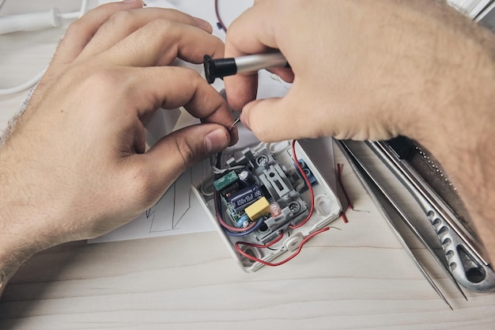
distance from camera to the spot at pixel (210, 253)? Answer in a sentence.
I'd say 33.1 cm.

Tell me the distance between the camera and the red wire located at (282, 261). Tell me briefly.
Around 32.5 cm.

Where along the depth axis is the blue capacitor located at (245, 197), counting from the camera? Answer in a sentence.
I'd estimate 32.1 cm.

